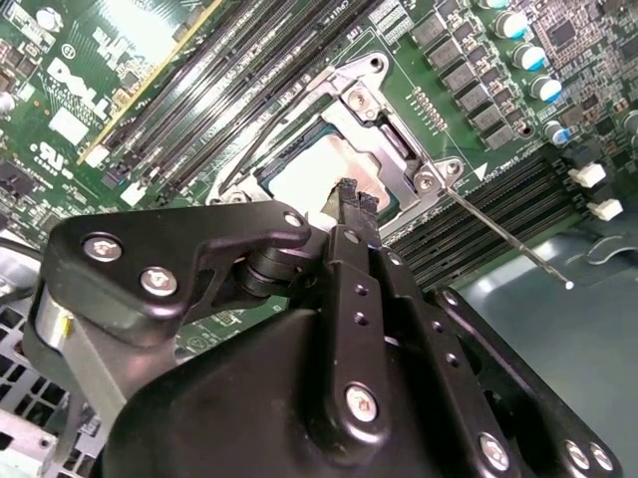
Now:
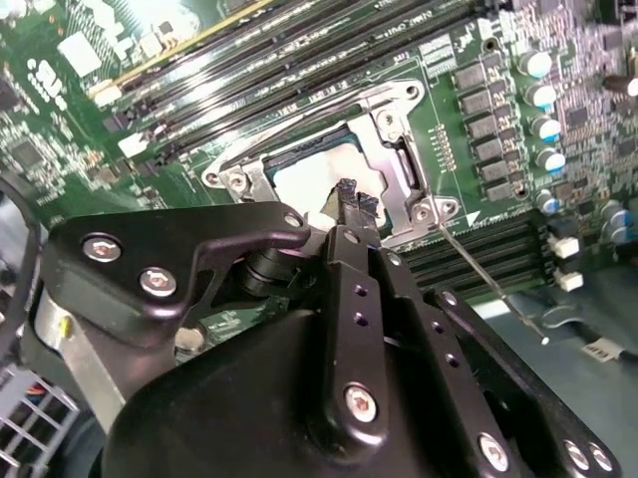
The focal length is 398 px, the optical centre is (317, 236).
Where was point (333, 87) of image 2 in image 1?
[298, 84]
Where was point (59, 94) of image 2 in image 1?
[63, 166]
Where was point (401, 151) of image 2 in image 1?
[384, 127]
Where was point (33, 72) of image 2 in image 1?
[37, 154]
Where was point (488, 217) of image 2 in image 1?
[499, 166]
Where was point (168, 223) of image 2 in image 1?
on the gripper
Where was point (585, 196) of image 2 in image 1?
[600, 115]
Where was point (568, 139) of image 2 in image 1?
[560, 61]
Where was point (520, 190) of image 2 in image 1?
[524, 129]
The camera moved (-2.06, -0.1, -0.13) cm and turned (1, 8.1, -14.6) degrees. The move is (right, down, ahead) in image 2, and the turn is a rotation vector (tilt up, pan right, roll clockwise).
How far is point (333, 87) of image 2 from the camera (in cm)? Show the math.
In image 1: (298, 84)
Lens distortion: small
Without the rotation = (298, 84) rotated by (-1, -8.1, 14.6) degrees = (280, 83)
Parallax in x = 280 - 333 = -53 px
Pixels from centre = 280 - 317 = -37 px
Depth = (focal length * move right - pixels from centre * move ahead) / parallax = (398 * (-2.06) - (-37) * (-0.13)) / (-53) = (-819.88 - 4.81) / (-53) = -824.69 / (-53) = 15.6 cm
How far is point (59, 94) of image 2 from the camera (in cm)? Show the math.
In image 1: (63, 166)
Lens distortion: small
Without the rotation = (63, 166) rotated by (-1, -8.1, 14.6) degrees = (6, 91)
Parallax in x = 6 - 59 = -53 px
Pixels from centre = 6 - 317 = -311 px
Depth = (focal length * move right - pixels from centre * move ahead) / parallax = (398 * (-2.06) - (-311) * (-0.13)) / (-53) = (-819.88 - 40.43) / (-53) = -860.31 / (-53) = 16.2 cm
